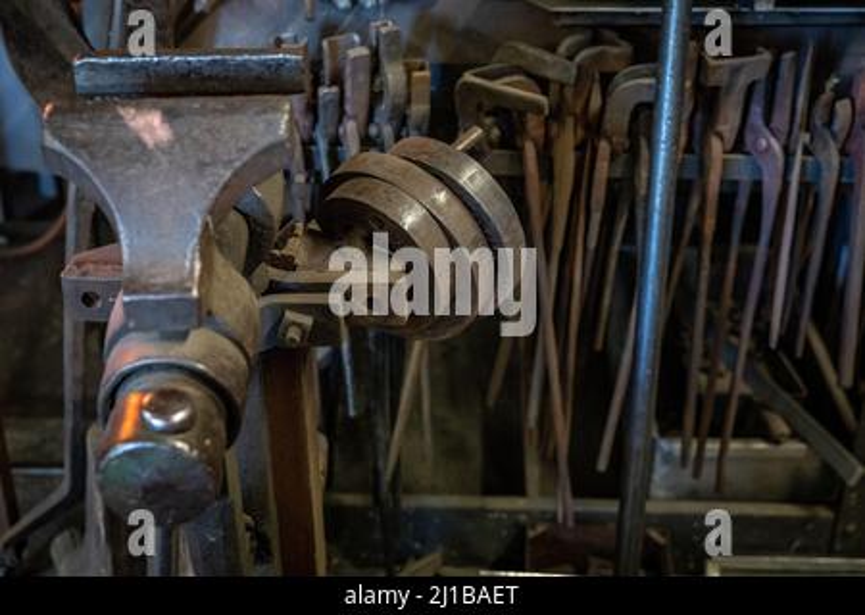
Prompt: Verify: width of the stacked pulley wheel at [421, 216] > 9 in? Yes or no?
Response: No.

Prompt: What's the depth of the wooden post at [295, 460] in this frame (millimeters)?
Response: 1005 mm.

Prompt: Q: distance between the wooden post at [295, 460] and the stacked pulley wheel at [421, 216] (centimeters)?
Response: 18.8 cm.

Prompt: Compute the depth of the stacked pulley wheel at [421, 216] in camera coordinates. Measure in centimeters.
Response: 96.9 cm.

